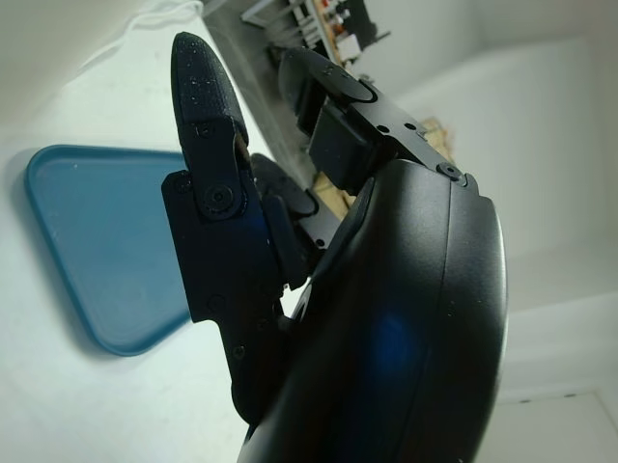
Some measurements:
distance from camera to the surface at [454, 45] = 327 cm
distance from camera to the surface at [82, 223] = 23 cm
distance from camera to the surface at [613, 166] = 286 cm
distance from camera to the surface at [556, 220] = 321 cm
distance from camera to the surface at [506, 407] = 306 cm
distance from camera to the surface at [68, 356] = 20 cm
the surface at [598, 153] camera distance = 291 cm
